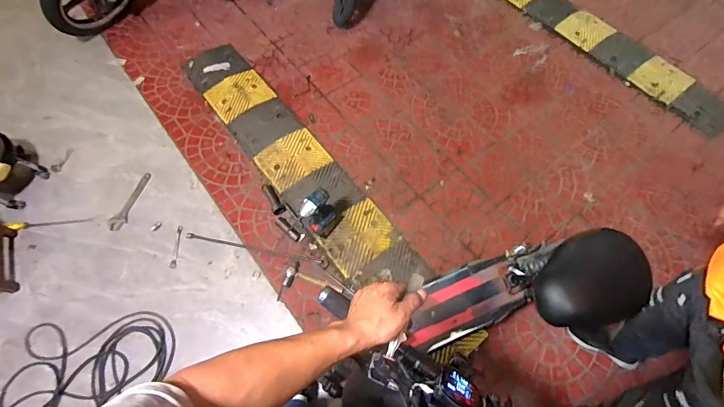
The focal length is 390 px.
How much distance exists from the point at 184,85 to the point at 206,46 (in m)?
0.288

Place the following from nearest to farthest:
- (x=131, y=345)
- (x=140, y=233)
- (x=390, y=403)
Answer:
(x=390, y=403) < (x=131, y=345) < (x=140, y=233)

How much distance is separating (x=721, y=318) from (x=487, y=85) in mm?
1575

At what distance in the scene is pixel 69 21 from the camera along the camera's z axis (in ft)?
6.454

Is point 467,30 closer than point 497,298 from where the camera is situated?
No

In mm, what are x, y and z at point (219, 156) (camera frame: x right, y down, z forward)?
(-664, -219, 1827)

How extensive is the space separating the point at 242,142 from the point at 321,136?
1.226 feet

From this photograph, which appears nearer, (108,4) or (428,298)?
(428,298)

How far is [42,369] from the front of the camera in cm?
150.2

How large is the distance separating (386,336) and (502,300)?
90.9 centimetres

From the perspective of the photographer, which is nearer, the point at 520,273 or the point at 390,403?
the point at 390,403

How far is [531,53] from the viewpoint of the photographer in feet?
7.146

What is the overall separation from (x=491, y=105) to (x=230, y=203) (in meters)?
1.384

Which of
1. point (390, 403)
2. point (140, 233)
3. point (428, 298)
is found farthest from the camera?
point (140, 233)

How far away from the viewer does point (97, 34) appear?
217.5cm

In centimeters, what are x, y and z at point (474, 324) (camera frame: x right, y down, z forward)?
(38.5, 41.2, 133.8)

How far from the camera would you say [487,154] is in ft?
6.158

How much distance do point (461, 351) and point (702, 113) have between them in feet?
5.803

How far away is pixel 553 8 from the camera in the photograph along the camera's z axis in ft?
7.688

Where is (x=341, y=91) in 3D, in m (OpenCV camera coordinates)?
(-0.107, -0.582, 2.037)

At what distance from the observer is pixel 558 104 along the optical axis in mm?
2021

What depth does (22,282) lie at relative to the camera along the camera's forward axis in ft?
5.389

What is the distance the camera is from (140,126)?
1951mm
